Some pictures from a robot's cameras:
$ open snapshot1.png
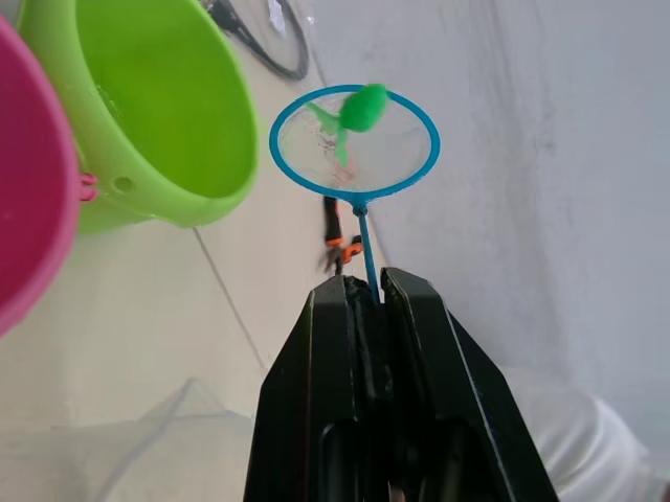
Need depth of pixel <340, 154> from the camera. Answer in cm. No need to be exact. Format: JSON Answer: {"estimate_cm": 17}
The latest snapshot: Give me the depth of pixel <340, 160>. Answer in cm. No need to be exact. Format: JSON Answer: {"estimate_cm": 17}
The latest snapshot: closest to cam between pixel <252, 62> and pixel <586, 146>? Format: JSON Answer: {"estimate": "pixel <252, 62>"}
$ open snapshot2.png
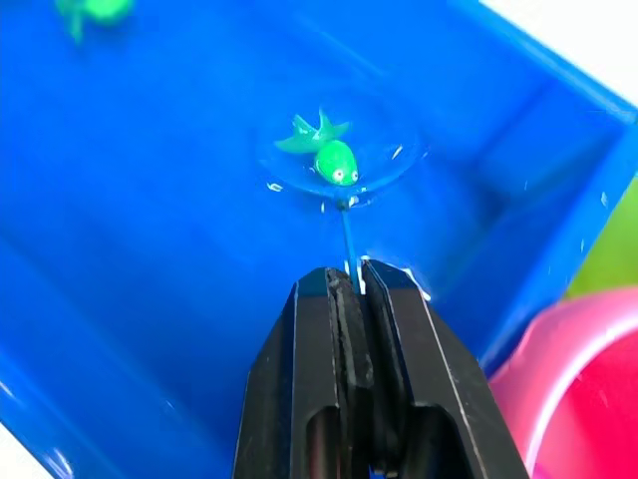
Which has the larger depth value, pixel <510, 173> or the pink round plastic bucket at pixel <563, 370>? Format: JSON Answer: {"estimate": "pixel <510, 173>"}
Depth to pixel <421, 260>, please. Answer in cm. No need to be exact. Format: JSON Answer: {"estimate_cm": 18}
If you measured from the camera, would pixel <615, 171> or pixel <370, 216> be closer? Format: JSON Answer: {"estimate": "pixel <615, 171>"}
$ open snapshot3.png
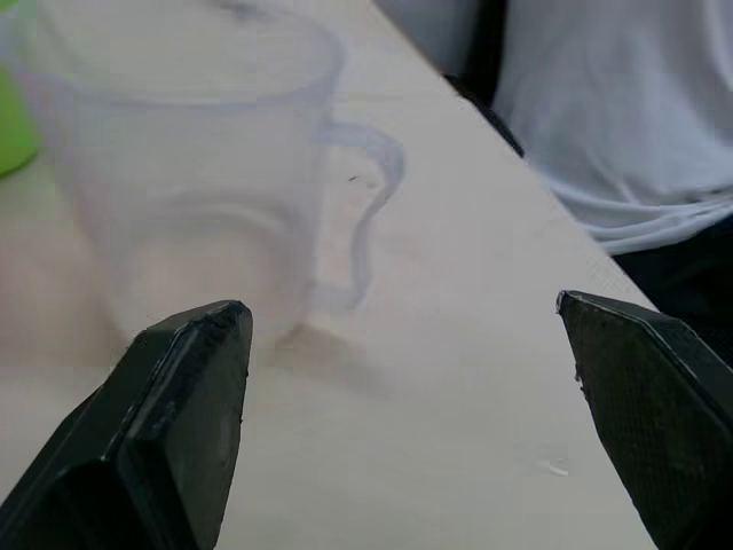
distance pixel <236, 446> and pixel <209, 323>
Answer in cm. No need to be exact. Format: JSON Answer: {"estimate_cm": 3}
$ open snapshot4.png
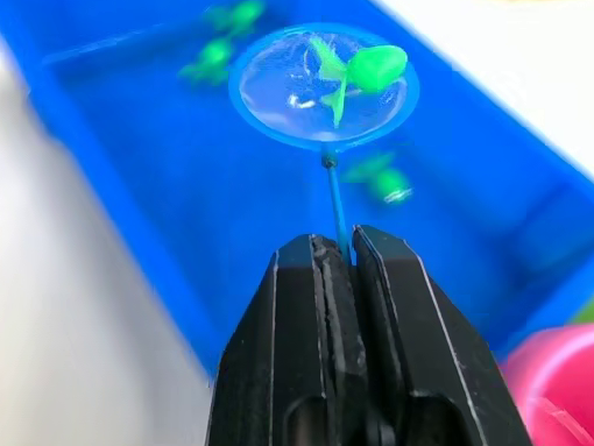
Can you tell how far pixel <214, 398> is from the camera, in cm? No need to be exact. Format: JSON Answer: {"estimate_cm": 6}
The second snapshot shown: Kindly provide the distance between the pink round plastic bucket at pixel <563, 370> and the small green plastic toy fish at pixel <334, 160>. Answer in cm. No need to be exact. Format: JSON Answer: {"estimate_cm": 12}
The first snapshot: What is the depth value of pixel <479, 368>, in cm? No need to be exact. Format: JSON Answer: {"estimate_cm": 6}
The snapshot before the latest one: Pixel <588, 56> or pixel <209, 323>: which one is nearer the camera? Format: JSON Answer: {"estimate": "pixel <209, 323>"}
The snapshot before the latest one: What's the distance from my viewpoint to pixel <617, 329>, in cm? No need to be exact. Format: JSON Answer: {"estimate_cm": 8}
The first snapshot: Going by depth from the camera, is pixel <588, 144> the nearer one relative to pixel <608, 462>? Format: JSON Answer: {"estimate": true}
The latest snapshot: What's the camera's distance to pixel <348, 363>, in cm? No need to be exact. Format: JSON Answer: {"estimate_cm": 6}
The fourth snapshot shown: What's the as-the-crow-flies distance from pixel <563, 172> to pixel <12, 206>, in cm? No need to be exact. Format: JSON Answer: {"estimate_cm": 28}
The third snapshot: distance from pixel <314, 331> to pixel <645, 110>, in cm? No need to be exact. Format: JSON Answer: {"estimate_cm": 59}
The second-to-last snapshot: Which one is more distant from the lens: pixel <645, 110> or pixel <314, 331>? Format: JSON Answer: {"estimate": "pixel <645, 110>"}
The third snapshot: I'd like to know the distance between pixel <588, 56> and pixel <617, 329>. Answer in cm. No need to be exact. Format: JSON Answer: {"estimate_cm": 63}
